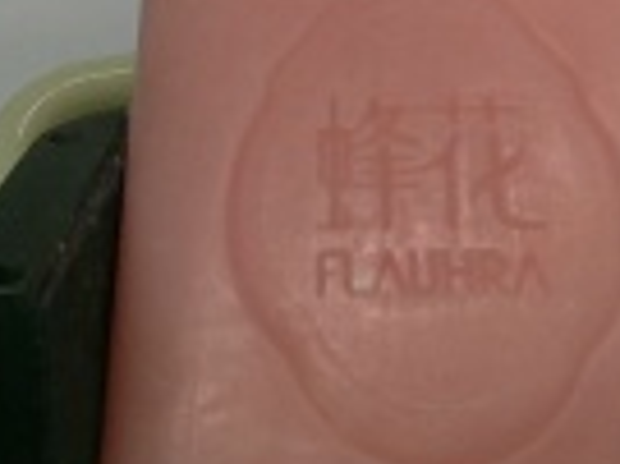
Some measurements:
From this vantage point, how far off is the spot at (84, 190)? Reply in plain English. The image puts the spot at (84, 190) at a depth of 84 mm.
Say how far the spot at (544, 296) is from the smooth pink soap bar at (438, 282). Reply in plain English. The direct distance between the spot at (544, 296) and the smooth pink soap bar at (438, 282) works out to 8 mm.
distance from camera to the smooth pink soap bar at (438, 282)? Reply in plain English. In this image, the depth of the smooth pink soap bar at (438, 282) is roughly 79 mm.
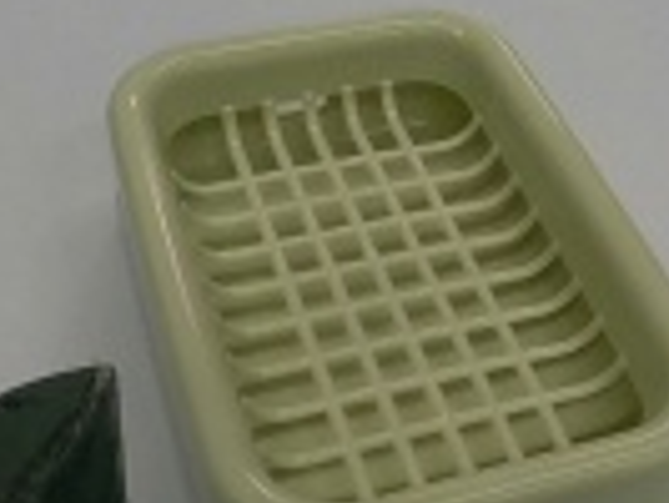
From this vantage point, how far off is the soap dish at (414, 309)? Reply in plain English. The image puts the soap dish at (414, 309) at a depth of 199 mm.
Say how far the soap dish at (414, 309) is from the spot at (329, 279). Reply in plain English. The direct distance between the soap dish at (414, 309) and the spot at (329, 279) works out to 17 mm.
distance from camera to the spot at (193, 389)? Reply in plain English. In this image, the depth of the spot at (193, 389) is roughly 164 mm.
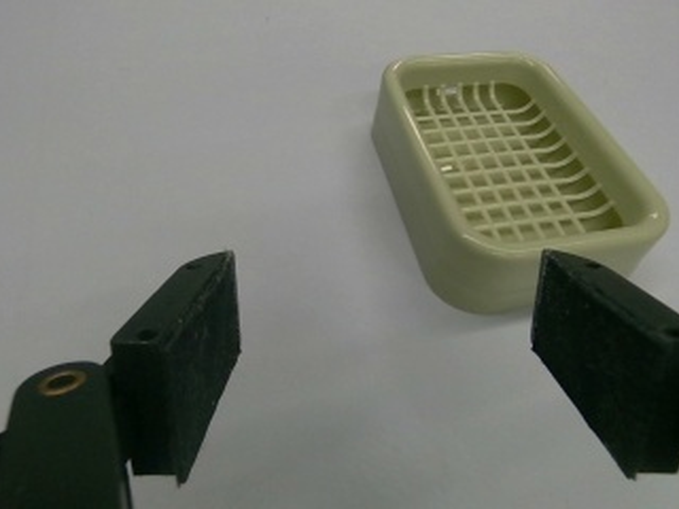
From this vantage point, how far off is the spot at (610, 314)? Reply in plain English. The image puts the spot at (610, 314) at a depth of 78 mm.
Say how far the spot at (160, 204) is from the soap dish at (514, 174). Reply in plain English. The direct distance between the spot at (160, 204) and the soap dish at (514, 174) works out to 151 mm.
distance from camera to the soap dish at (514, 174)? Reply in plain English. In this image, the depth of the soap dish at (514, 174) is roughly 196 mm.
